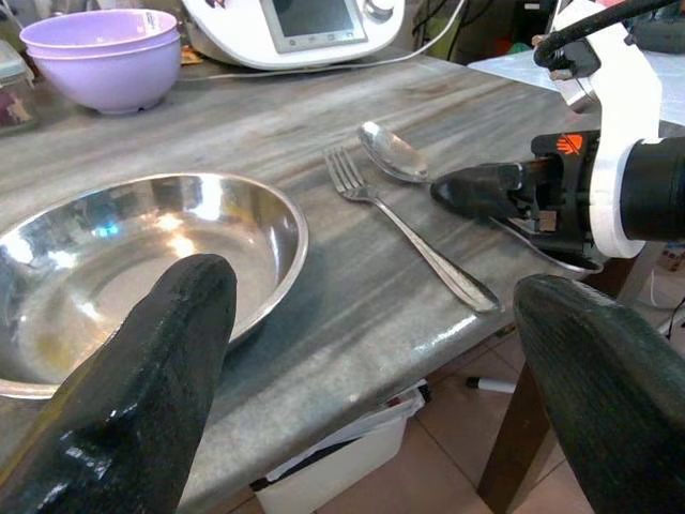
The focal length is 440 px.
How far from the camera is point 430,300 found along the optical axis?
0.218 metres

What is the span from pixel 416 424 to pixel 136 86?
2.694 feet

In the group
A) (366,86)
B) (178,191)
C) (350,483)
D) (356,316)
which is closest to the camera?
(356,316)

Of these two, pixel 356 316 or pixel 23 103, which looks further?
pixel 23 103

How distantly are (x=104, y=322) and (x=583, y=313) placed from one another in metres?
0.210

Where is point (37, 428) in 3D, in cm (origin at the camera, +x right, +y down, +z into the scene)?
(-4.0, 2.3, 5.6)

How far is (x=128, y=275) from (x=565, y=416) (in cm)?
21.7

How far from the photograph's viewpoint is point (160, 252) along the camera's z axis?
9.37 inches

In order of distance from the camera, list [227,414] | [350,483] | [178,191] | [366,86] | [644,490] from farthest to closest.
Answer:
[350,483] → [366,86] → [178,191] → [227,414] → [644,490]

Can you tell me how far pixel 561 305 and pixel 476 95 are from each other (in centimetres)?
43.3

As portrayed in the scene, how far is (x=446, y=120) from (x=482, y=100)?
7.3 cm

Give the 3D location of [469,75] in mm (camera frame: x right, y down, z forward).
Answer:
(148, -217, 523)

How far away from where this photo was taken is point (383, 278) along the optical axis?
0.232 m

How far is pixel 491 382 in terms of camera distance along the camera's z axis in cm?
97.9

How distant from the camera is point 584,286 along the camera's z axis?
0.086m

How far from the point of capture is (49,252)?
0.721 ft

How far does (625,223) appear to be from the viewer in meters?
0.189

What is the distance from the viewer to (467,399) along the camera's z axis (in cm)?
97.8

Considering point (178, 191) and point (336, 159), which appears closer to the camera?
point (178, 191)

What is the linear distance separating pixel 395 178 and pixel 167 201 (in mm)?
157

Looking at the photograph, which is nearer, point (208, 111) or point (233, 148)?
point (233, 148)

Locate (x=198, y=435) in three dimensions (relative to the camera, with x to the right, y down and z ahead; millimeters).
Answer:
(-28, 34, 81)

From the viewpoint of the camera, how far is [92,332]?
8.05 inches
